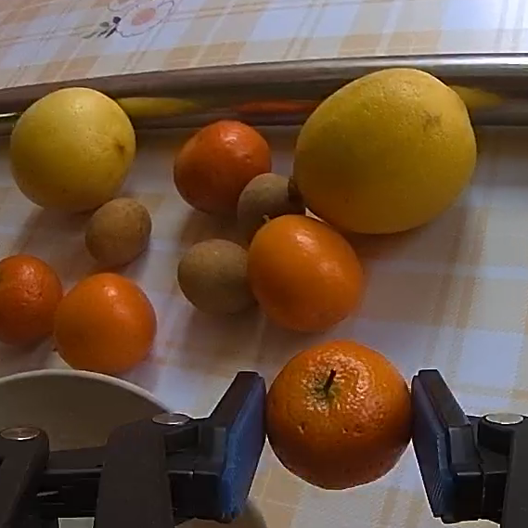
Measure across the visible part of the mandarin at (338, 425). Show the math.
Physical span ~ 2.9 cm
Endpoints: (338, 341), (338, 490)
Apparent span = 490 - 341 = 149 px
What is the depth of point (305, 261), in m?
0.218
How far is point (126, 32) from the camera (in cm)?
40.8
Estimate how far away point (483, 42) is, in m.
0.303
